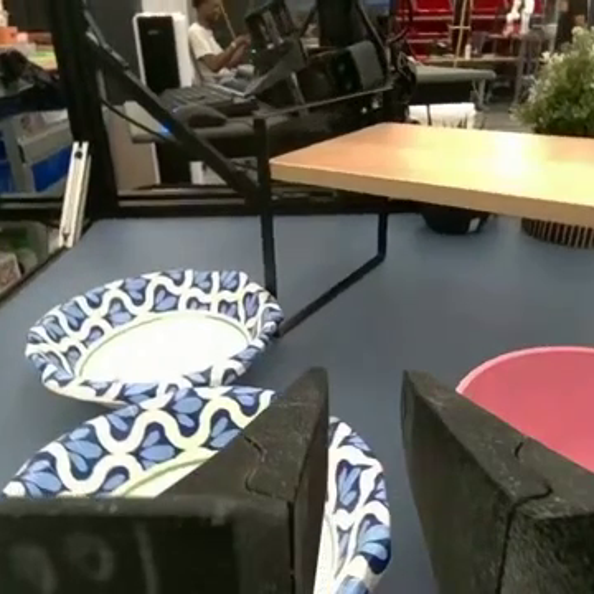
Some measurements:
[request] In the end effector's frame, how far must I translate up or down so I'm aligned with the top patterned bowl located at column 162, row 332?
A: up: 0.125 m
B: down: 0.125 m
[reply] B
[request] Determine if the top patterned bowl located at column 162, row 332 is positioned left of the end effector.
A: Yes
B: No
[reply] A
